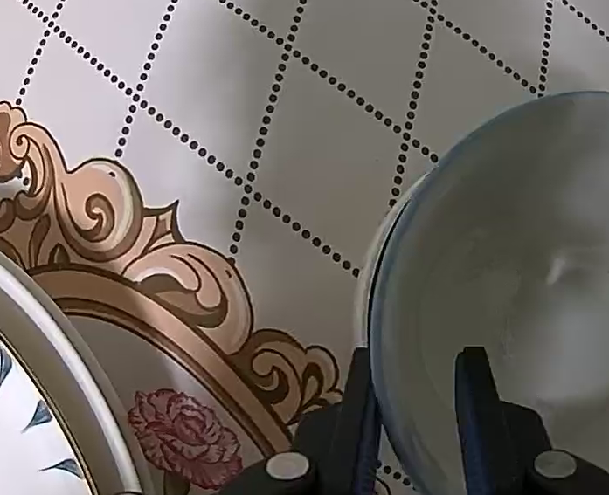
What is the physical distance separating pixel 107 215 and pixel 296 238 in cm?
7.7

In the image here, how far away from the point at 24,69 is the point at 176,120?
8.2cm

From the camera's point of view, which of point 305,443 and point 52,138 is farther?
point 52,138

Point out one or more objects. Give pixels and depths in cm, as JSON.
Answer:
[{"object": "bowl", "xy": [585, 275], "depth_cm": 14.0}]

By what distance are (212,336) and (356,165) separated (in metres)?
0.087

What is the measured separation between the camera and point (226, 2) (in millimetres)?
217

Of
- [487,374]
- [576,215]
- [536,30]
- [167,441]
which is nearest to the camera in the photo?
[487,374]

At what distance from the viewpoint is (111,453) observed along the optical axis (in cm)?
15.6

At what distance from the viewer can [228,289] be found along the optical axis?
20.4 cm

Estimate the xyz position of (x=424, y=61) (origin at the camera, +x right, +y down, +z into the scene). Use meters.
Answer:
(0.050, -0.080, 0.217)

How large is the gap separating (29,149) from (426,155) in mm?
170

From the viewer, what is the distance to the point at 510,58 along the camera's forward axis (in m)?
0.219

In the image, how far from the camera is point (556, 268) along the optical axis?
142 millimetres

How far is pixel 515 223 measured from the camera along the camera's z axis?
13.6 cm

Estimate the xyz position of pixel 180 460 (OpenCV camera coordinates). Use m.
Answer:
(-0.052, 0.083, 0.197)

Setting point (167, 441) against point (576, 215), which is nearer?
point (576, 215)

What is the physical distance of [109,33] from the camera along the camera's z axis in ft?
0.700

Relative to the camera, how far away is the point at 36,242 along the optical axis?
203 mm
